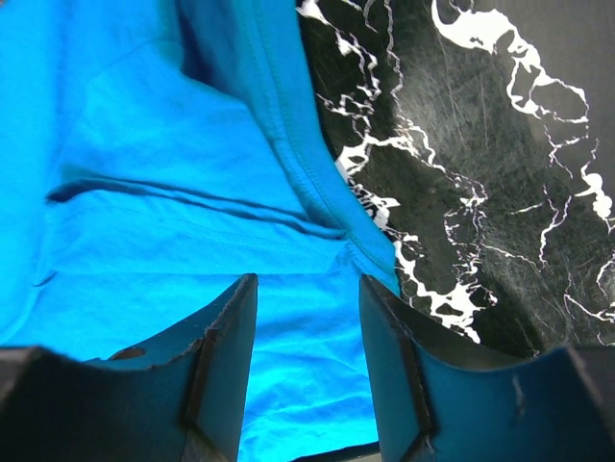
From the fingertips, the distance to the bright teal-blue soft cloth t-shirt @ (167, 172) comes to 0.107 m.
